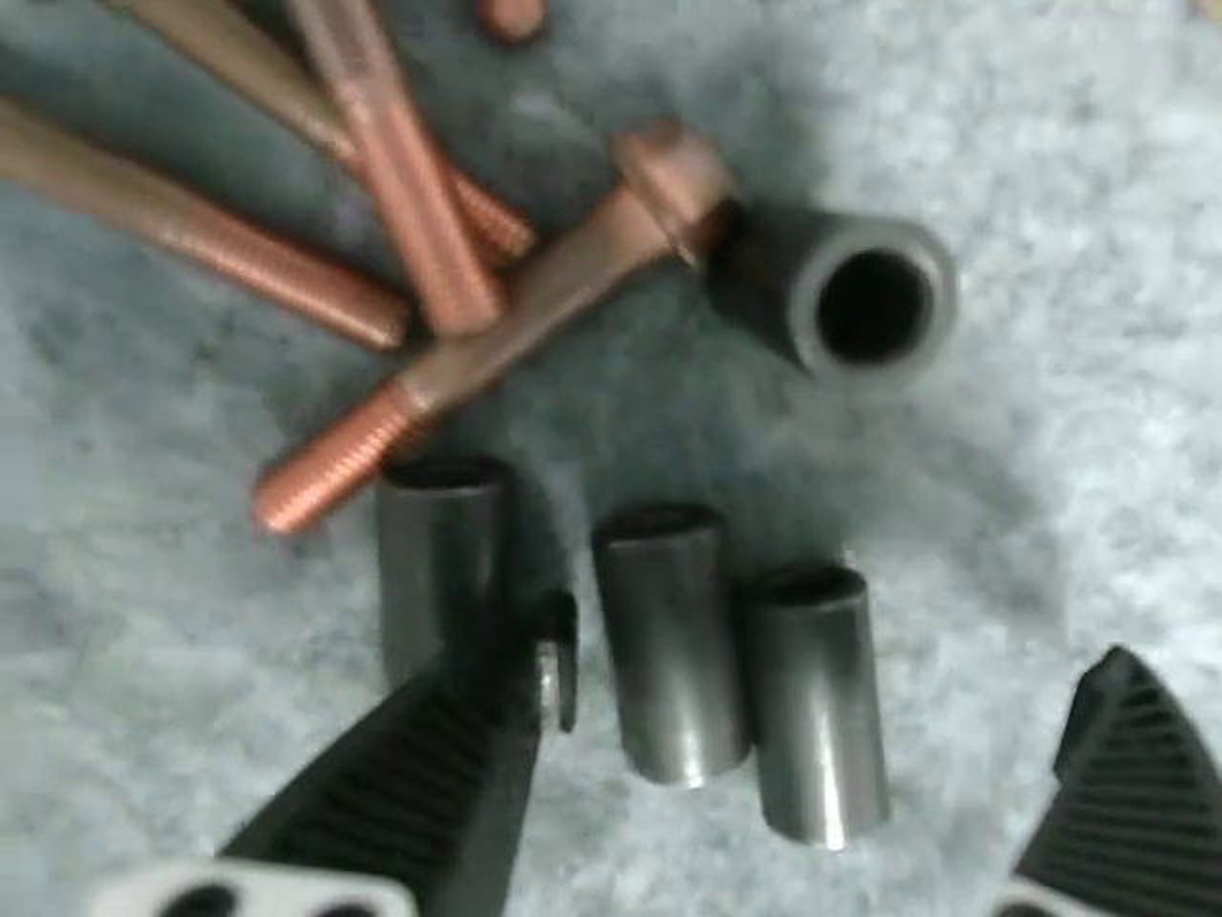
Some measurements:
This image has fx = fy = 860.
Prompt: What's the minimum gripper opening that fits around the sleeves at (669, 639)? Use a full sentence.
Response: The width across the sleeves at (669, 639) works out to 1.7cm.

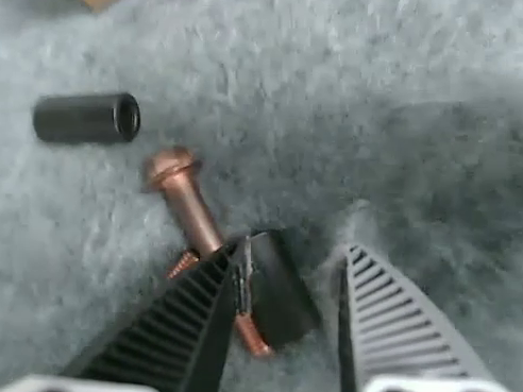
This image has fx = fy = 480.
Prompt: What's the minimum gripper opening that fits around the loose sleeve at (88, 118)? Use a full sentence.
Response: The width across the loose sleeve at (88, 118) works out to 1.7cm.

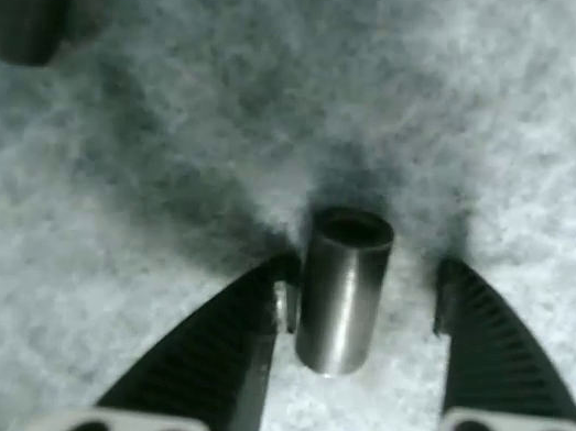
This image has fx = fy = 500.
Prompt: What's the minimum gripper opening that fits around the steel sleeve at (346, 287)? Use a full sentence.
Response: The width across the steel sleeve at (346, 287) works out to 1.8cm.

